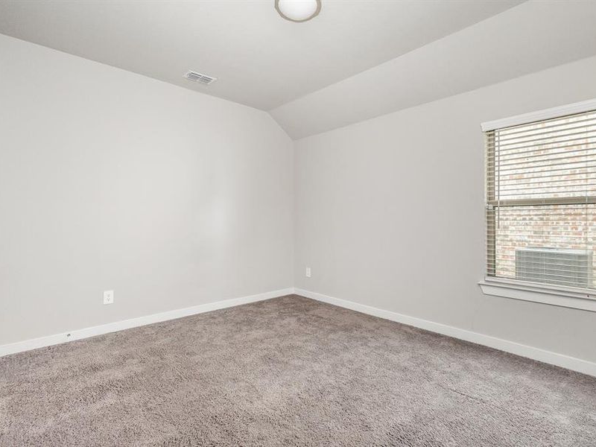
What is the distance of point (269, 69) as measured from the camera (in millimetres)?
3191

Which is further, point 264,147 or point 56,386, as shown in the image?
point 264,147

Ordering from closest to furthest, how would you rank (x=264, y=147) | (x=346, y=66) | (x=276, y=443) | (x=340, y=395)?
(x=276, y=443) < (x=340, y=395) < (x=346, y=66) < (x=264, y=147)

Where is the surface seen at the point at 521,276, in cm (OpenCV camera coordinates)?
(185, 44, 261)

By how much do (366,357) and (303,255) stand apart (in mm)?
2243

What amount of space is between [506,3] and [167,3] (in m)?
2.27

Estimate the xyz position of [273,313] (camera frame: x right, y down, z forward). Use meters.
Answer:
(-0.29, 1.06, 3.82)

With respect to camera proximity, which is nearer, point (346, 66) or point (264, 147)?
point (346, 66)

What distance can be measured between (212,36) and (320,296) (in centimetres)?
323

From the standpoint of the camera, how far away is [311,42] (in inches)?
105

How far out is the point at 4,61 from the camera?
2712mm

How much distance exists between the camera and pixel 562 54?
7.44 ft

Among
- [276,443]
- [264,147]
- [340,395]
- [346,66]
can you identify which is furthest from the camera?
[264,147]

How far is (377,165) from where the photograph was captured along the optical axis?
146 inches

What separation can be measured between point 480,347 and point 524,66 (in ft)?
7.60

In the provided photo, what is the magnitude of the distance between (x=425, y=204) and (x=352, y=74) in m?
1.50

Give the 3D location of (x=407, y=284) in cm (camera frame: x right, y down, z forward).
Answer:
(116, 65, 340)

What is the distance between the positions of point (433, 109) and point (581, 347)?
7.63ft

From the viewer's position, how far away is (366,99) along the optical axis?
11.4 ft

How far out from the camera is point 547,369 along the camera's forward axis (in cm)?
231

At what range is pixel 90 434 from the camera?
1689 mm

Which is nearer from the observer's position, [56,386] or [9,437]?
[9,437]

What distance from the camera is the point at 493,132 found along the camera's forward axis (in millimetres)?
2758
